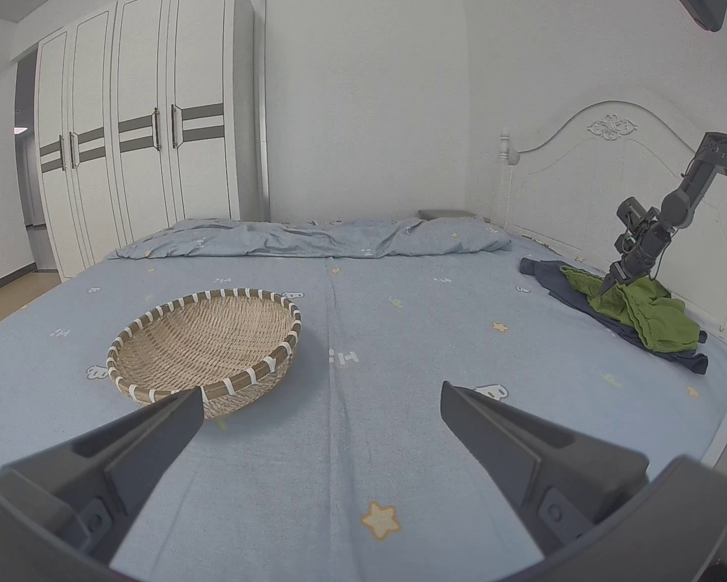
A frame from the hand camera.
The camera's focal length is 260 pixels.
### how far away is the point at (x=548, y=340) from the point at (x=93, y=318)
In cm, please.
97.8 cm.

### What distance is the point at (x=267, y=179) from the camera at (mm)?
1645 mm.

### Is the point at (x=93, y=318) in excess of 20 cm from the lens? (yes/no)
Yes.

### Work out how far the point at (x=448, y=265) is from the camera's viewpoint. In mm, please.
838 mm.

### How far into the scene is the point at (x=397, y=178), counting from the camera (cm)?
182.5 cm.

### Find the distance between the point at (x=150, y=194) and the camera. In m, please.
1.096 m.

